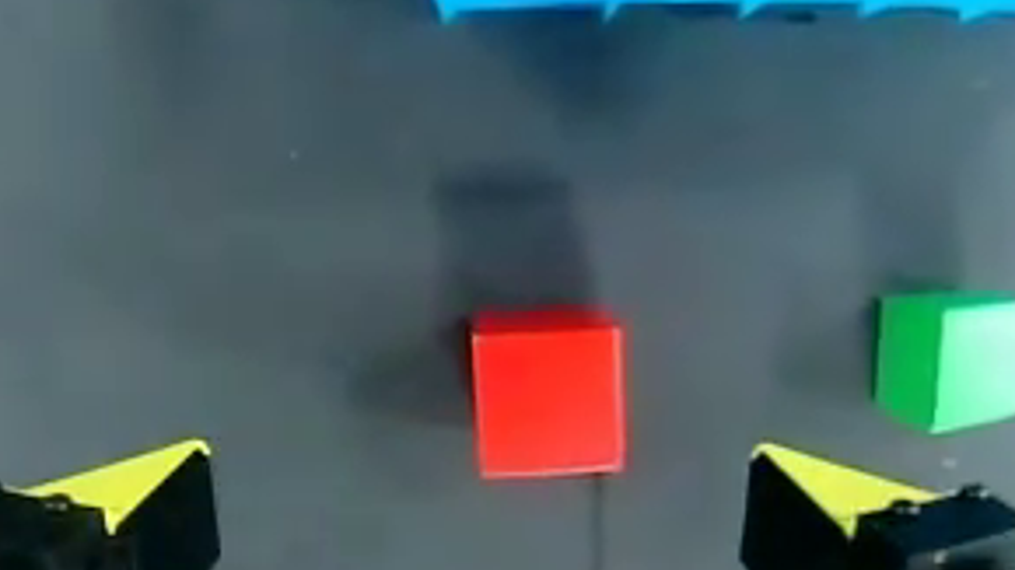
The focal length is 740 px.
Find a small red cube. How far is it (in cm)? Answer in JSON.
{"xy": [551, 365], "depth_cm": 13.8}
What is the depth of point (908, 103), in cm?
16.6
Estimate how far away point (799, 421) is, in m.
0.164
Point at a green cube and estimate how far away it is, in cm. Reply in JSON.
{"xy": [953, 347], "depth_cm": 13.7}
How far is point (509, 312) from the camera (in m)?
0.164
